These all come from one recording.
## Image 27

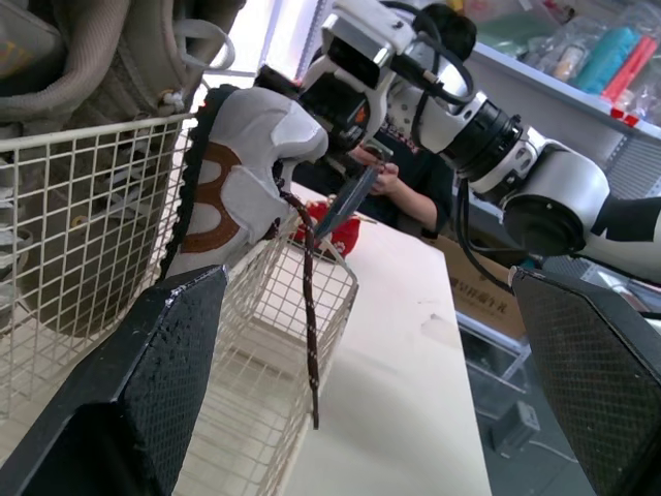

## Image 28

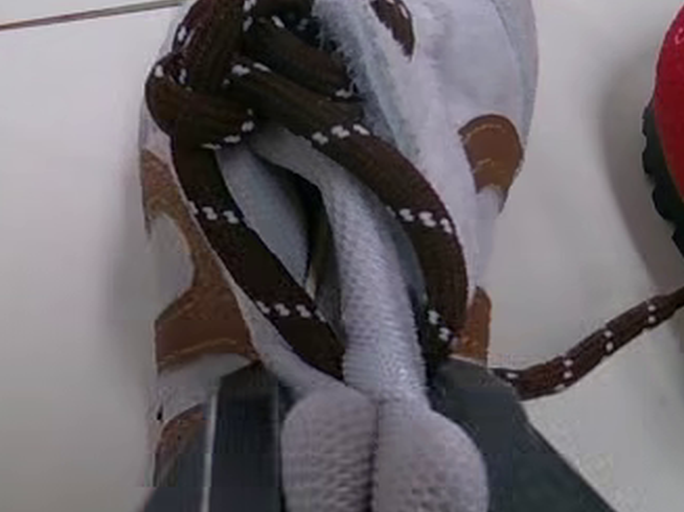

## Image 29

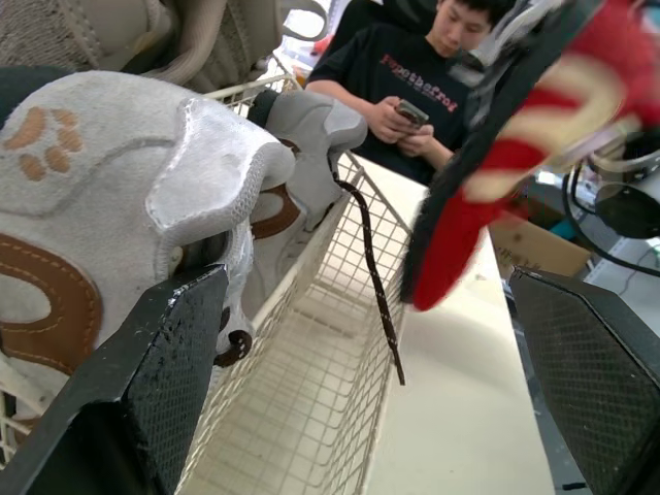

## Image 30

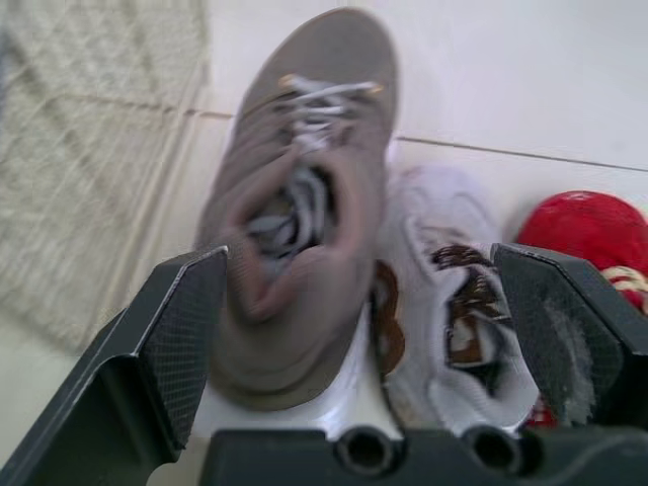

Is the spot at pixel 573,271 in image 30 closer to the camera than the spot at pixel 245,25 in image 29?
Yes
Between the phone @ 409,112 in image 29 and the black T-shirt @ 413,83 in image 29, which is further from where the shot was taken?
The black T-shirt
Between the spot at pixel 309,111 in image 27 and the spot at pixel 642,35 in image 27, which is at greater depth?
The spot at pixel 642,35 in image 27
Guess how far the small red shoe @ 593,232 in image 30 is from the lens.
About 21.1 centimetres
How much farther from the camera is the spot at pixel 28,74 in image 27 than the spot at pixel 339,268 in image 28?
6.1 centimetres
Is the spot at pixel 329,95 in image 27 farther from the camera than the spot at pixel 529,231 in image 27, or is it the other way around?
The spot at pixel 529,231 in image 27
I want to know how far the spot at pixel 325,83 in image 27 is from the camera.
About 26.3 centimetres
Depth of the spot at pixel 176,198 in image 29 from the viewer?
About 9.2 centimetres
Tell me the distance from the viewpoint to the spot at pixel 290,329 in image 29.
About 35.5 centimetres
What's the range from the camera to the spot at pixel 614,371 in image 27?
About 6.5 centimetres
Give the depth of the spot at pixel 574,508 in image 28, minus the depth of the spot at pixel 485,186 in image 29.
-11.5 centimetres
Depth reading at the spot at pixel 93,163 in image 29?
About 9.0 centimetres
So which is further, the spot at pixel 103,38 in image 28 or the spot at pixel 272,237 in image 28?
The spot at pixel 103,38 in image 28
